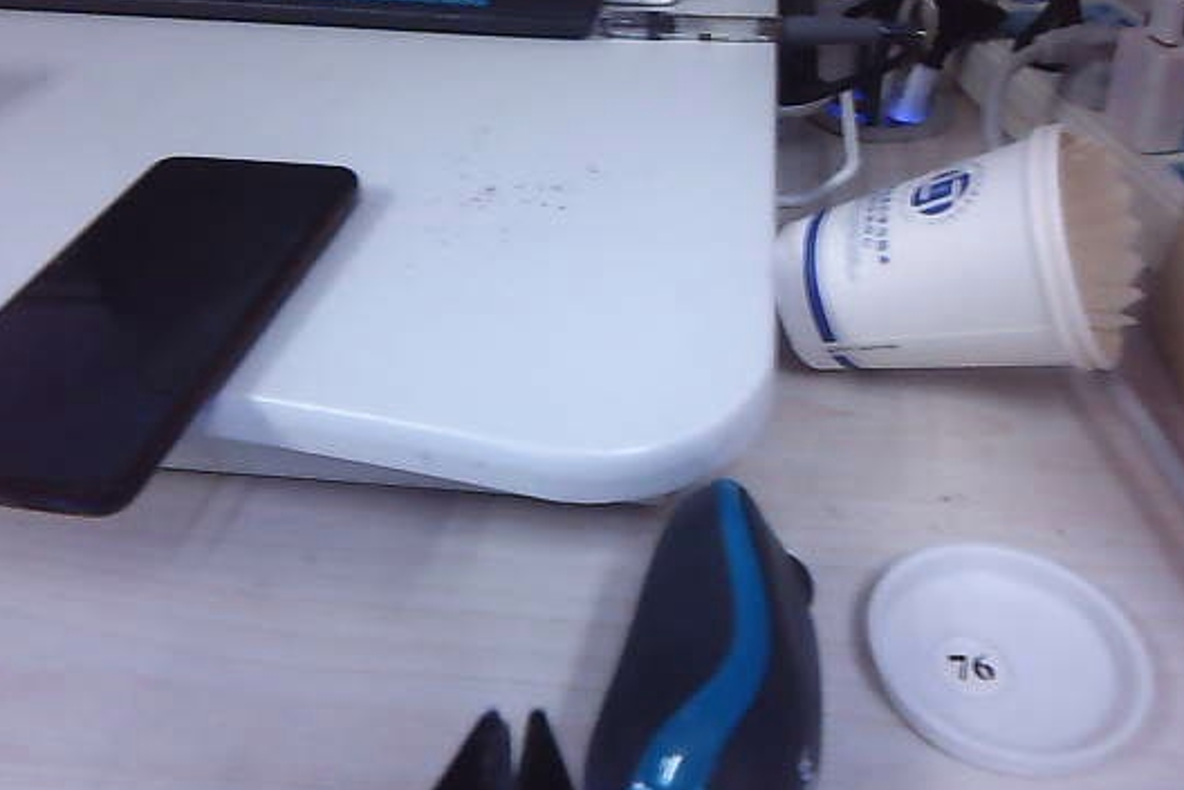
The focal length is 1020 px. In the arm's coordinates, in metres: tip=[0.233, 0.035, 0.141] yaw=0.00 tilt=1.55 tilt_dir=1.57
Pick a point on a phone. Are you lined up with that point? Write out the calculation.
Phone: pixel (57, 409)
Going straight down, the gripper lands: below the image
Offset right in the image: about -0.133 m
Offset up in the image: about 0.138 m
Image right, in the arm's axes = (cos(yaw), sin(yaw)) = (cos(0.00), sin(0.00)) = (1.000, 0.000)
Image up, in the arm's axes = (-sin(yaw), cos(yaw)) = (0.000, 1.000)
Move = offset right * image right + offset up * image up = -0.133 * (1.000, 0.000) + 0.138 * (0.000, 1.000) = (-0.133, 0.138) m
New position = tip + move = (0.233, 0.035) + (-0.133, 0.138) = (0.100, 0.173) m
Distance to move = sqrt((-0.133)^2 + 0.138^2) = 0.192 m
Lined up (within 0.02 m)? 0.192 >= 0.02, so no
